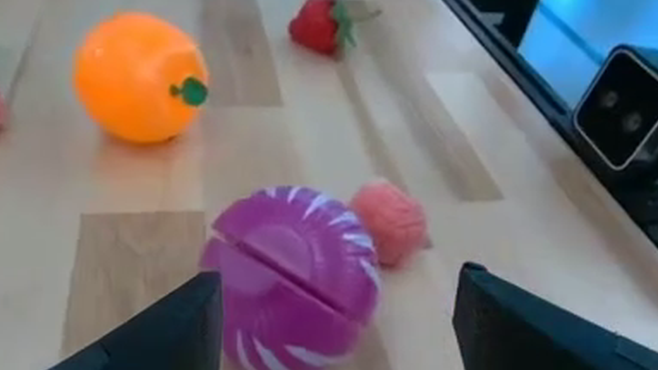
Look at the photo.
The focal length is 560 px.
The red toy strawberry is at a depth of 315mm.
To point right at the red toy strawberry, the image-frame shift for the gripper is up.
